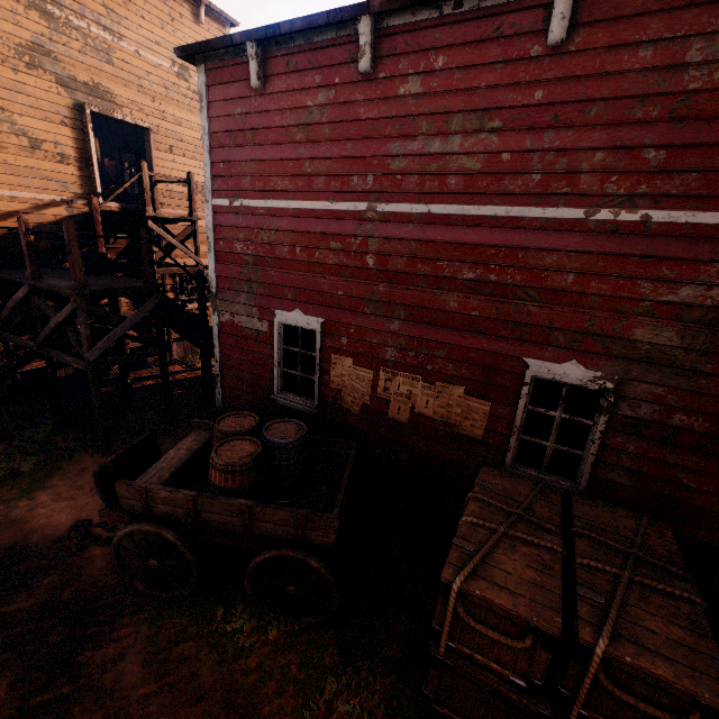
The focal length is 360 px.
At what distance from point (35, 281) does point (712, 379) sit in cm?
1048

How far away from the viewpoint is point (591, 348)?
4.09 meters

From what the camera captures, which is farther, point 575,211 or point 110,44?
point 110,44

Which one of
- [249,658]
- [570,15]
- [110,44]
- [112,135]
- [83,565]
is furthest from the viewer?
[112,135]

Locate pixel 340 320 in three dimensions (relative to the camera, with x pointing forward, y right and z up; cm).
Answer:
(557, -29, 60)

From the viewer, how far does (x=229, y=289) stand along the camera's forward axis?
257 inches

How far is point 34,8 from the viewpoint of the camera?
7891mm

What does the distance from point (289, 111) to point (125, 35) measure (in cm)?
839

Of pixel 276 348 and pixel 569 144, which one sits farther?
pixel 276 348

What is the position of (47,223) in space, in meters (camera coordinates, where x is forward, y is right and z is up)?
(8.87, -7.69, 3.37)

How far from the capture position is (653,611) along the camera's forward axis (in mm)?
3053

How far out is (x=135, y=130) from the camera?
15070mm

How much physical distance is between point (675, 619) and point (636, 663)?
68 centimetres

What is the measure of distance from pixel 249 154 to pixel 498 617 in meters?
6.66

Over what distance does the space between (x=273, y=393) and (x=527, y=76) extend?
5713mm

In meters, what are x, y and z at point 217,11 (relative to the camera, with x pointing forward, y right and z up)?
(11.31, -4.47, 10.94)

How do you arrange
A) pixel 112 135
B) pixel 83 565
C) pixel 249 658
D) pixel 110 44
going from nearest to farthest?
pixel 249 658
pixel 83 565
pixel 110 44
pixel 112 135

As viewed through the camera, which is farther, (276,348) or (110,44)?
(110,44)

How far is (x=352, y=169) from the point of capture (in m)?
4.90

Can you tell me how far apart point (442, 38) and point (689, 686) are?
6.25 meters

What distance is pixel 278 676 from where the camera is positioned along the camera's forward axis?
3.93 m

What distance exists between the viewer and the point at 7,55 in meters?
7.69

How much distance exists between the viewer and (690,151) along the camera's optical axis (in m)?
3.34
